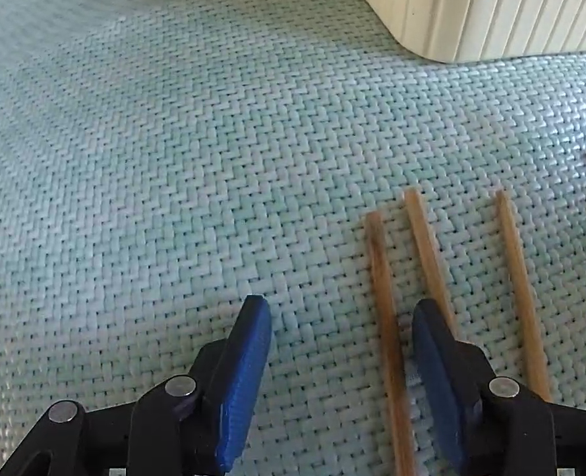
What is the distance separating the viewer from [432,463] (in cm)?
10.3

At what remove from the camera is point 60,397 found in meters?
0.120

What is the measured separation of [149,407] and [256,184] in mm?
96

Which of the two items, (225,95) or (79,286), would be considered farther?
(225,95)

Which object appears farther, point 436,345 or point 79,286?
point 79,286

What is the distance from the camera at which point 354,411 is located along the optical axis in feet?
0.370

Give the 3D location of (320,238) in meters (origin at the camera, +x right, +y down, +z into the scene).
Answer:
(0.010, 0.000, 0.141)

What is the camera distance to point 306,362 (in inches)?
4.79

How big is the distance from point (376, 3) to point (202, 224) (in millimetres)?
150

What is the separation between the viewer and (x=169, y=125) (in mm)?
170

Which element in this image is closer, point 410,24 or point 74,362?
point 74,362

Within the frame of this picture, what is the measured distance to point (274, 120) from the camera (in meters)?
0.167

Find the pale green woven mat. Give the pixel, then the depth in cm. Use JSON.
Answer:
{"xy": [131, 139], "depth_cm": 16.9}

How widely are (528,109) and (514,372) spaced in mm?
120

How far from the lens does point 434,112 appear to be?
164mm

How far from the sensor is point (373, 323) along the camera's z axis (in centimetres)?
12.6

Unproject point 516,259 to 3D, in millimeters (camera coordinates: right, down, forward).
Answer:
(77, 8, 127)

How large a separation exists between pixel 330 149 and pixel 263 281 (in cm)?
6.0
